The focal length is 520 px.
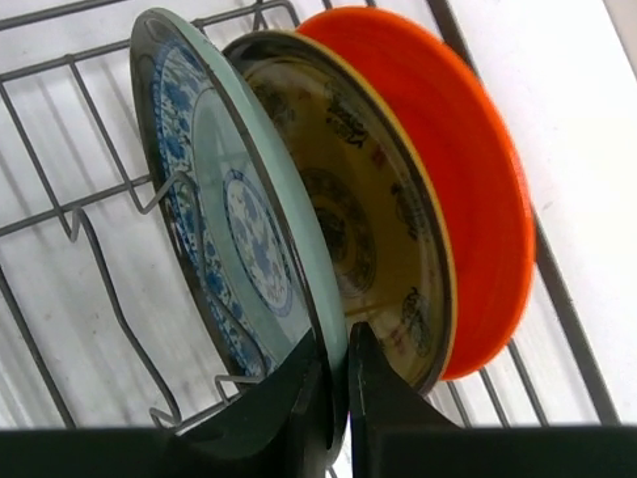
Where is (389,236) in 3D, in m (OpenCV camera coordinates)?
(0.025, -0.001, 0.179)

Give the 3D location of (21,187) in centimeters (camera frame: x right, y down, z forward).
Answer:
(-13.8, -2.3, 25.3)

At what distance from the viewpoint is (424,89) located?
16.5 cm

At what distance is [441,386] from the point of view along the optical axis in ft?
0.955

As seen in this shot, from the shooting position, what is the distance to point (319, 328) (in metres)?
0.118

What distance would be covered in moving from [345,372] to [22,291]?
196mm

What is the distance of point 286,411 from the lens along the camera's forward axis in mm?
83

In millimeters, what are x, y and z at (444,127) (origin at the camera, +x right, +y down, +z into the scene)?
(41, -36, 165)

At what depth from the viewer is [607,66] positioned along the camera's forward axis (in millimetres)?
340

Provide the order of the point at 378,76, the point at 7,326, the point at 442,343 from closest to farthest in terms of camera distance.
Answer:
1. the point at 442,343
2. the point at 378,76
3. the point at 7,326

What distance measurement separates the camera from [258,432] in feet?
0.239

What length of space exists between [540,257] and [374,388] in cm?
25.8

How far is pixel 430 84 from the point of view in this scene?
6.36 inches

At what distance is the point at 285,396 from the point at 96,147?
0.212 metres

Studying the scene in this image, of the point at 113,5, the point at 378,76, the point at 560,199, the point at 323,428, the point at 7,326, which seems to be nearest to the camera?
the point at 323,428

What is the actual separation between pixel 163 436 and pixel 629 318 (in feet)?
1.209

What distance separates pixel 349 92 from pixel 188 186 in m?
0.083

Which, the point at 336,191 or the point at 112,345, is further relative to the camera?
the point at 112,345

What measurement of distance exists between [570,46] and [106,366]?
1.107 ft

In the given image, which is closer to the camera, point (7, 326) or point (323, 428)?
point (323, 428)

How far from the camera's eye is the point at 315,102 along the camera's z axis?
0.603 ft

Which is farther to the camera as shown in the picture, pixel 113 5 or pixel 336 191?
pixel 113 5

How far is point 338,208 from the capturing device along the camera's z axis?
0.199 meters
